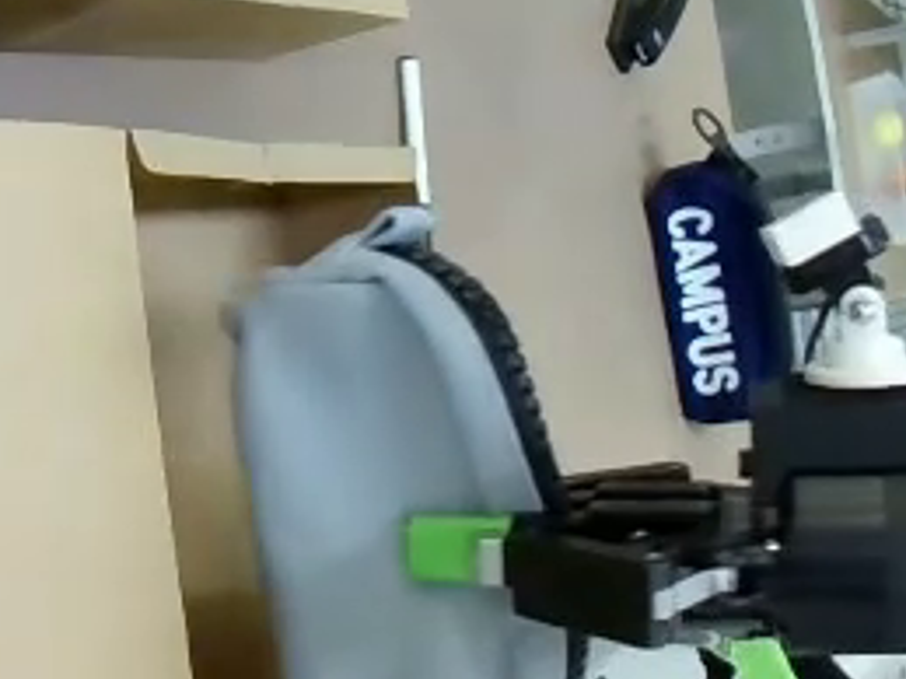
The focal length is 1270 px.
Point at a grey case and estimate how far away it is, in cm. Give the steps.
Location: (362, 502)
Opposite edges: (260, 546), (556, 489)
Size in the image = sqrt((556 - 260)^2 + (546 - 489)^2) = 301 px
Real size: about 10.9 cm
Distance from the camera = focal length * real size / size in the image = 1270 * 10.9 / 301 = 46.0 cm
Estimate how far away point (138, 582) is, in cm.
39.9
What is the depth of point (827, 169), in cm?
189.3
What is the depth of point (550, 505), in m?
0.414
